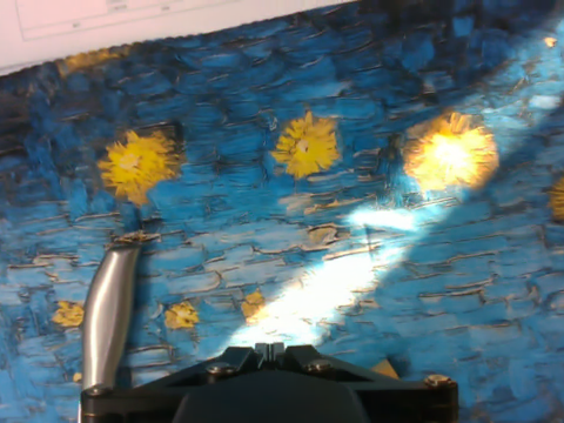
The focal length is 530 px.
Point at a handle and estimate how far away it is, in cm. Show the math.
Position in the image: (108, 304)
Edges: (85, 313), (130, 319)
Apparent size = √((130 - 85)² + (319 - 313)²) = 45 px
True size ≈ 3.1 cm
Depth = focal length · true size / apparent size = 530 · 3.1 / 45 = 36.5 cm
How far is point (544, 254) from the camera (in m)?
0.394
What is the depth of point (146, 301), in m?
0.390
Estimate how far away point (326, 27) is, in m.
0.376
